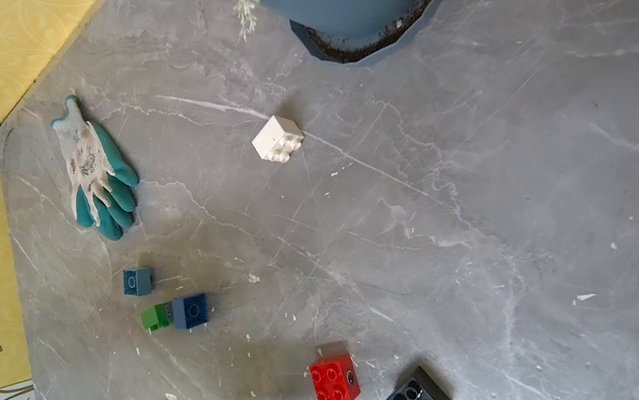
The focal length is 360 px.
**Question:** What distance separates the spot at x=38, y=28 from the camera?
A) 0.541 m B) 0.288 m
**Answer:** A

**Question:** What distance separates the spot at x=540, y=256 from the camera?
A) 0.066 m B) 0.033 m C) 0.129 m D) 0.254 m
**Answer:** D

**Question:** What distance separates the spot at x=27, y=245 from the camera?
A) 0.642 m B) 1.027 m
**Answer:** A

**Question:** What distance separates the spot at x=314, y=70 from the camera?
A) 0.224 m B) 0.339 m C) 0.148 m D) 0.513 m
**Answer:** B

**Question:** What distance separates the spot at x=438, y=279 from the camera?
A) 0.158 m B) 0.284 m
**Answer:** B

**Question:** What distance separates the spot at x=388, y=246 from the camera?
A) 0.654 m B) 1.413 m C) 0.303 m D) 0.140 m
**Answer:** C

